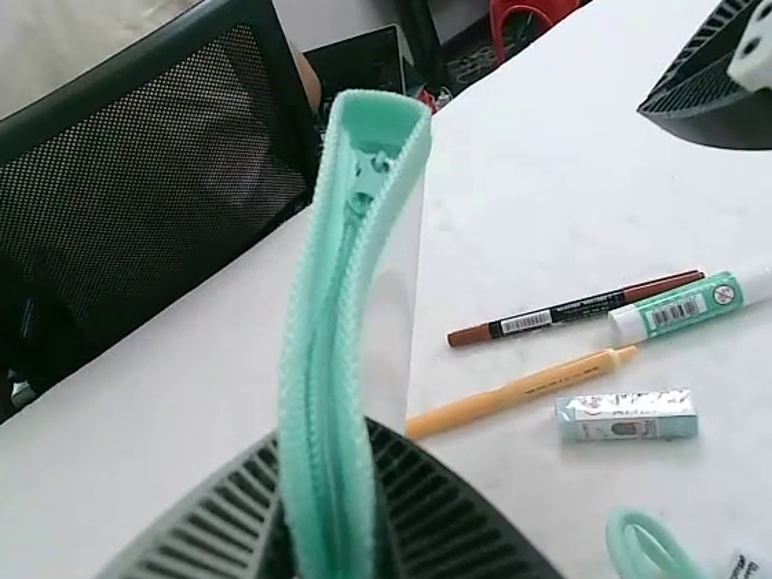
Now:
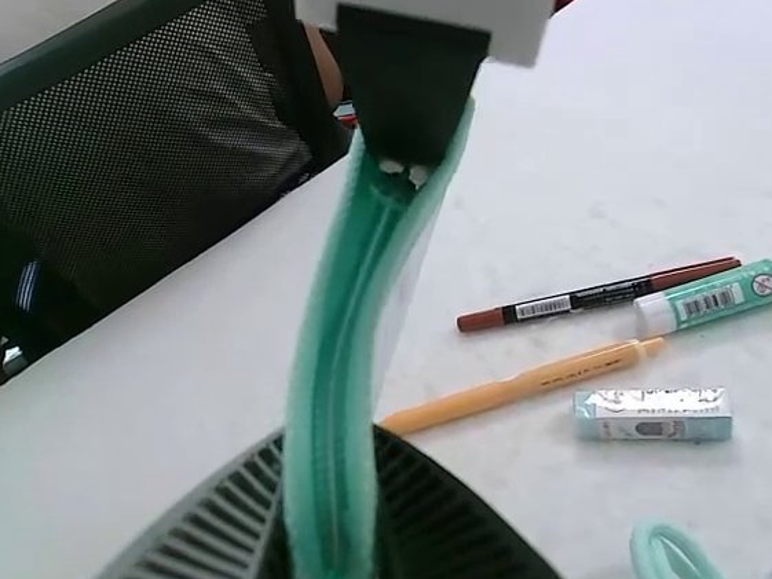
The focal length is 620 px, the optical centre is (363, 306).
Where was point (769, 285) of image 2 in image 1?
[729, 295]
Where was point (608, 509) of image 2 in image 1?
[590, 504]
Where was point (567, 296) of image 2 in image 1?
[548, 310]
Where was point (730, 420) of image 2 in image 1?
[695, 418]
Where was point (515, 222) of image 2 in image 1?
[497, 245]
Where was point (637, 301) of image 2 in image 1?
[611, 313]
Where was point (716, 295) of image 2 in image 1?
[681, 305]
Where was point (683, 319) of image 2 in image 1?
[652, 328]
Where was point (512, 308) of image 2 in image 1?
[498, 324]
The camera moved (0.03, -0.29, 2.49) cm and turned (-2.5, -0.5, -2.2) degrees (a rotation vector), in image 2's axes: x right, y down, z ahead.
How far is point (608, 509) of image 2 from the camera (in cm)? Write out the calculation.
Same point in image 1: (590, 504)
Lens distortion: small
Without the rotation = (590, 504) rotated by (2.5, 0.5, 2.2) degrees = (586, 484)
Shift in y = 484 − 509 = -25 px
Pixels from centre = 484 − 306 = 178 px
Depth = (focal length × move down − pixels from centre × move ahead) / shift = (620 × (-0.29) − 178 × 2.49) / (-25) = (-179.8 − 443.22) / (-25) = -623.02 / (-25) = 24.9 cm
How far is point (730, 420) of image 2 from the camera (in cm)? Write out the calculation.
Same point in image 1: (695, 418)
Lens distortion: small
Without the rotation = (695, 418) rotated by (2.5, 0.5, 2.2) degrees = (695, 403)
Shift in x = 695 − 730 = -35 px
Pixels from centre = 695 − 363 = 332 px
Depth = (focal length × move right − pixels from centre × move ahead) / shift = (620 × 0.03 − 332 × 2.49) / (-35) = (18.6 − 826.68) / (-35) = -808.08 / (-35) = 23.1 cm
